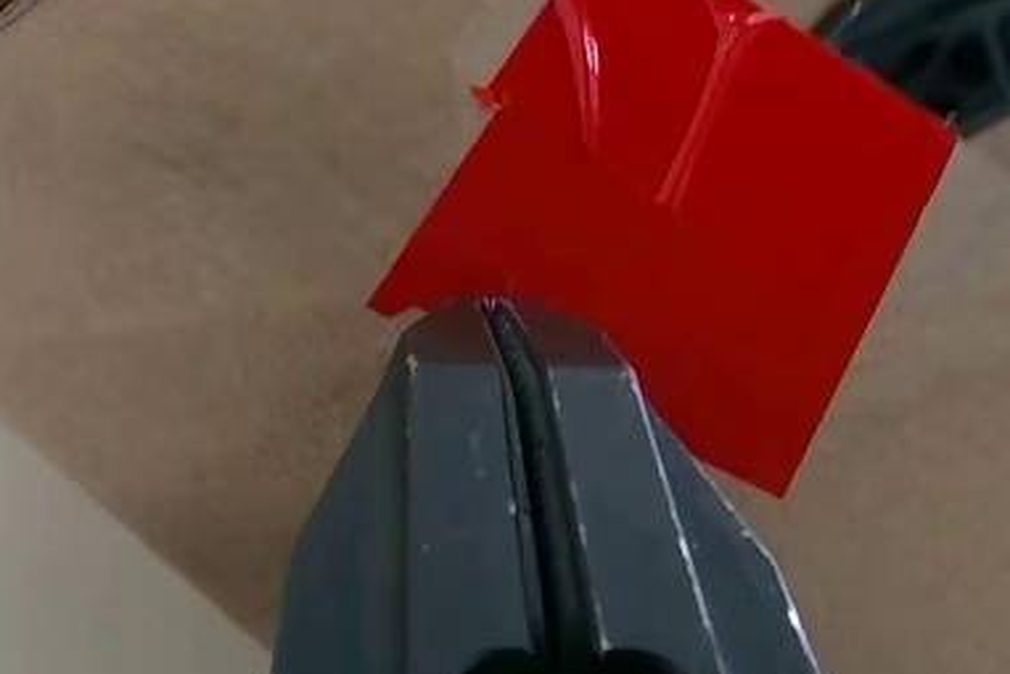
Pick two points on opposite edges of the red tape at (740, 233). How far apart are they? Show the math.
True size ≈ 4.7 cm
Endpoints: (487, 107), (879, 303)
Size in the image = √((879 - 487)² + (303 - 107)²) = 438 px
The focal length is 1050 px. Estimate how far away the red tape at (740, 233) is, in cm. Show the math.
Depth = focal length × true size / size in the image = 1050 × 4.7 / 438 = 11.3 cm
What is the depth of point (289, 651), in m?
0.061
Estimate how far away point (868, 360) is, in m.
0.108
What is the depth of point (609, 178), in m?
0.110
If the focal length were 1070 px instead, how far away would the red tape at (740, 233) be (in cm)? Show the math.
Depth = focal length × true size / size in the image = 1070 × 4.7 / 438 = 11.5 cm
